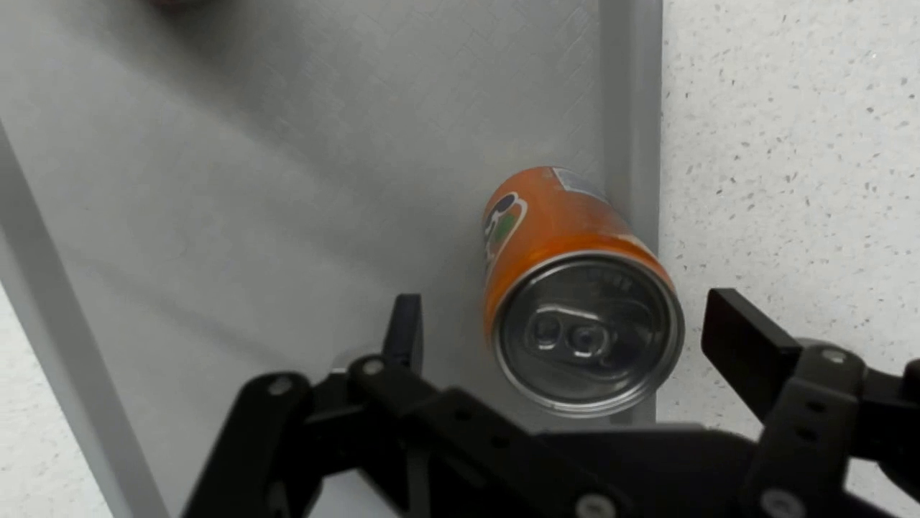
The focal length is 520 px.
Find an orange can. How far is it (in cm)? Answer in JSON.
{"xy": [575, 295], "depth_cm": 14.5}
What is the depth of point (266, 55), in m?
0.22
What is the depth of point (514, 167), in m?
0.23
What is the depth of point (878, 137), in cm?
22.7
